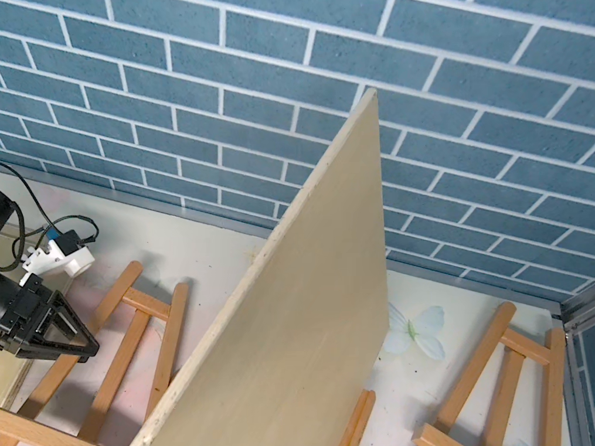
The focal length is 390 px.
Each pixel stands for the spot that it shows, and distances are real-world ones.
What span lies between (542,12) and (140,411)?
1.823 feet

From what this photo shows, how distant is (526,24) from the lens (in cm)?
40.8

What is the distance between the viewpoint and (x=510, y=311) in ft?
2.029

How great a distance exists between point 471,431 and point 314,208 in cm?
44.1

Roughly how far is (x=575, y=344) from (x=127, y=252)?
0.714m

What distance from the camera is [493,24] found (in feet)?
1.352

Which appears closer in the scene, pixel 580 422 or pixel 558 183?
pixel 558 183

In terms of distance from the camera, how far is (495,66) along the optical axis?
43.5 centimetres

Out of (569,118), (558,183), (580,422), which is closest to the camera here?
(569,118)

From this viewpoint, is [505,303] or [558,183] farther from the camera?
[505,303]

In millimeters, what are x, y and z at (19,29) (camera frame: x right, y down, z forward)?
(-354, -228, 489)

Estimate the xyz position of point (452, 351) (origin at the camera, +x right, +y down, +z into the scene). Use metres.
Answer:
(0.219, 0.178, 0.596)

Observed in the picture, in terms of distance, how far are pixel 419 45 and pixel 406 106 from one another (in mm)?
62

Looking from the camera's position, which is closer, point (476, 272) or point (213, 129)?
point (213, 129)

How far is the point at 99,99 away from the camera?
21.44 inches

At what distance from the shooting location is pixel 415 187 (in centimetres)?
55.7

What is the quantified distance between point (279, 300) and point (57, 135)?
54.3 centimetres

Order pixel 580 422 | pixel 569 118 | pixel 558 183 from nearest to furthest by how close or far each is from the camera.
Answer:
pixel 569 118, pixel 558 183, pixel 580 422

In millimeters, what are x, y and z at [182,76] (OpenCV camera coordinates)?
(-147, -168, 507)

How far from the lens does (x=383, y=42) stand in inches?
17.24

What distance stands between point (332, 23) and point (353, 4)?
24 millimetres

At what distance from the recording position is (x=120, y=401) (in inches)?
17.84

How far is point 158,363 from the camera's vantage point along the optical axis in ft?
1.537
